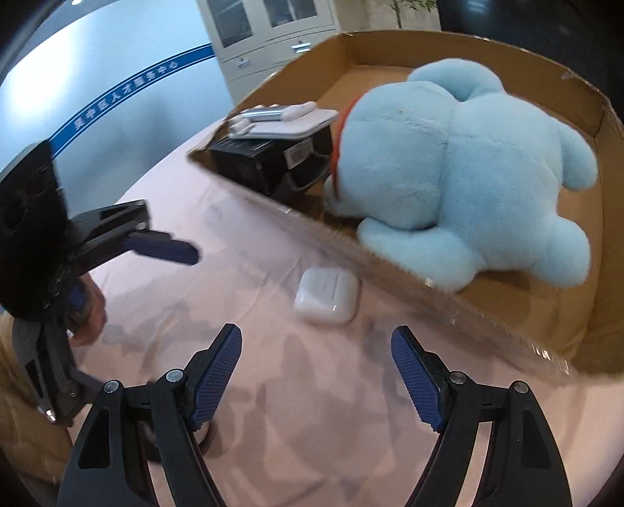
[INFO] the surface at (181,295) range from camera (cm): 24
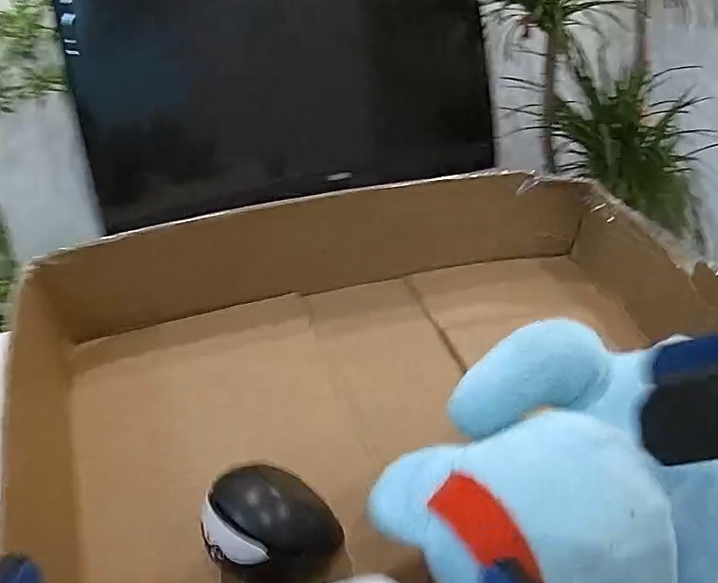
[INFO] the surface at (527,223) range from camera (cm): 41
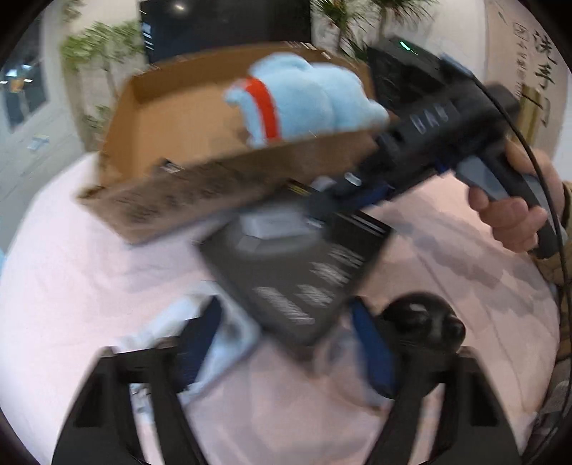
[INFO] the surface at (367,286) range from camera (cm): 16
